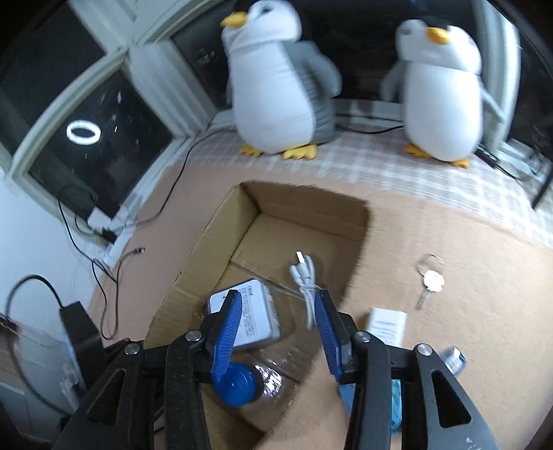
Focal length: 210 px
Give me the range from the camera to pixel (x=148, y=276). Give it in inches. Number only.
13.2

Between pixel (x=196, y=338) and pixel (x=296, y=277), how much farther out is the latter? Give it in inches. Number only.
5.6

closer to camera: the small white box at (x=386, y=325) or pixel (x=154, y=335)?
small white box at (x=386, y=325)

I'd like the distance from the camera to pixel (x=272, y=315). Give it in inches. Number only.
8.0

